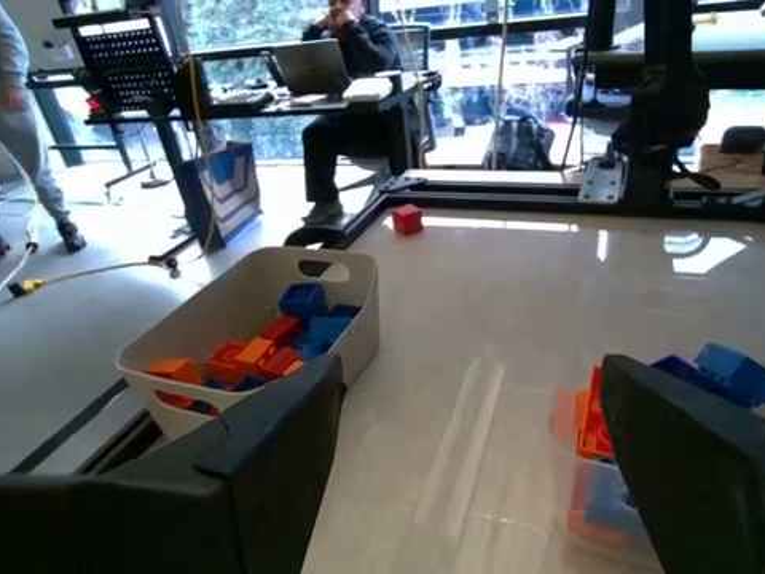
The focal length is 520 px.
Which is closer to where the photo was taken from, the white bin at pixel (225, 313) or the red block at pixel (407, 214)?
the white bin
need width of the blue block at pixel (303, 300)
about 4 cm
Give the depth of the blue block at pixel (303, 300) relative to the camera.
about 49 cm
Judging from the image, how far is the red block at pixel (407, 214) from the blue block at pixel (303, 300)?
about 25 cm
